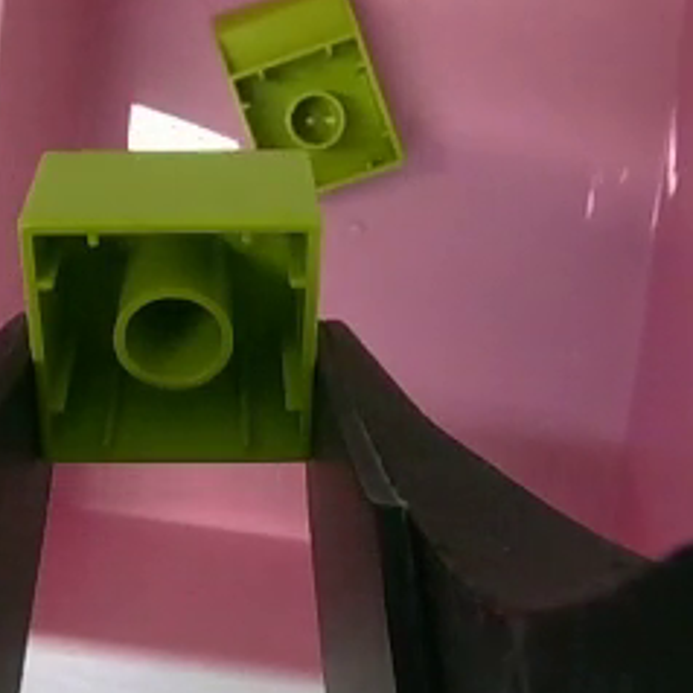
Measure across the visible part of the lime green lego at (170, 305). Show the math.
Physical size ≈ 3.6 cm
Opposite edges: (170, 152), (170, 458)
Apparent size = 458 - 152 = 306 px
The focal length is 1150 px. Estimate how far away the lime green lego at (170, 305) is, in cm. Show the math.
Depth = focal length · physical size / apparent size = 1150 · 3.6 / 306 = 13.5 cm
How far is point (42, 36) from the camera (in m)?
0.241
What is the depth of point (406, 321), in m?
0.280
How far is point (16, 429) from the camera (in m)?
0.117
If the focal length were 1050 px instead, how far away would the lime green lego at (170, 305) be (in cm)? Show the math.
Depth = focal length · physical size / apparent size = 1050 · 3.6 / 306 = 12.4 cm
